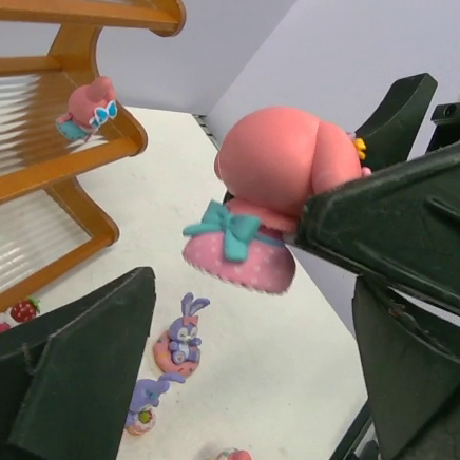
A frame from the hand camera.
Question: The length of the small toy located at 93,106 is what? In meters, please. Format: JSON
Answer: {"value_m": 0.069}

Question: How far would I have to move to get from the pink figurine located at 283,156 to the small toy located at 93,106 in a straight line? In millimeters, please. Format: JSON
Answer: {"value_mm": 327}

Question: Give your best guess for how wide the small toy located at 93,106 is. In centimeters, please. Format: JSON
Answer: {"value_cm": 3.9}

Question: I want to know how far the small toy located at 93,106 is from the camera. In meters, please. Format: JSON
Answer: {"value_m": 0.384}

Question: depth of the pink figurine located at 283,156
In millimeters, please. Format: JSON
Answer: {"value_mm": 119}

